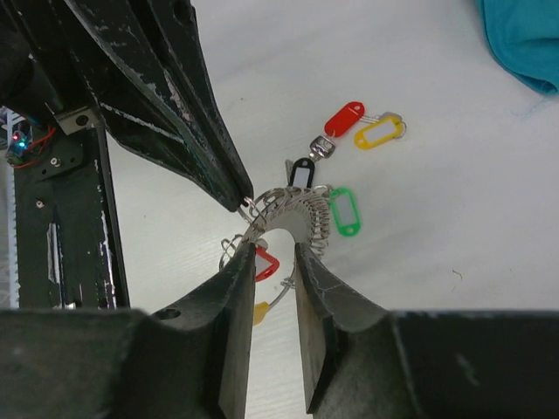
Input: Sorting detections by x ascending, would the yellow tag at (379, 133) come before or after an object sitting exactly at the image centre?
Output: After.
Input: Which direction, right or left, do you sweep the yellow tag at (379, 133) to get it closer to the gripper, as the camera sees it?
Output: Left.
